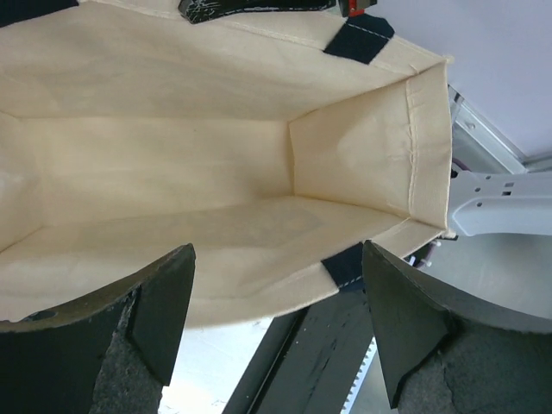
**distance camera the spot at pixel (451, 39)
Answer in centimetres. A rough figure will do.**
56 centimetres.

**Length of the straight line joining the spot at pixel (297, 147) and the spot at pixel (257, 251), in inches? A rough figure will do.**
7 inches.

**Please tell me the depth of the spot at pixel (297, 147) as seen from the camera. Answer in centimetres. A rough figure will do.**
42 centimetres.

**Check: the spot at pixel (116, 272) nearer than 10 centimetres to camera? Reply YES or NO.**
NO.

